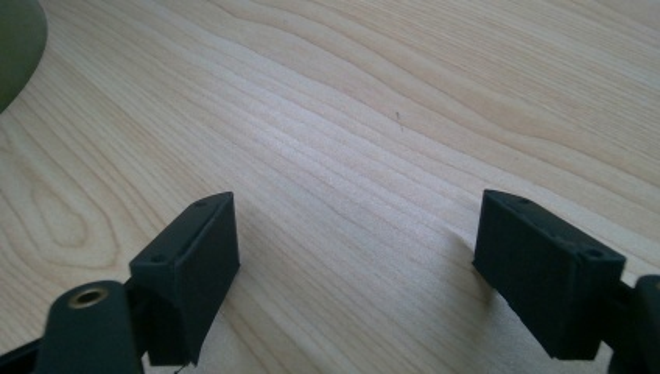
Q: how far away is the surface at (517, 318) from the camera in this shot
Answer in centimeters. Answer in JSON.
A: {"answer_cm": 9.4}
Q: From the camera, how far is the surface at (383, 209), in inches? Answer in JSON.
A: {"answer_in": 4.4}
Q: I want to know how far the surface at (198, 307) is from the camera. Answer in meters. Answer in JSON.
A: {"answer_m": 0.065}
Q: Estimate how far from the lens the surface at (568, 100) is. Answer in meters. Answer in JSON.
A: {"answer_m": 0.135}
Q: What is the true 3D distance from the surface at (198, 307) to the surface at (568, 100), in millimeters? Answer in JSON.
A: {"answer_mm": 152}
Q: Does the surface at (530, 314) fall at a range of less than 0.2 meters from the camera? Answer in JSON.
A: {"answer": true}
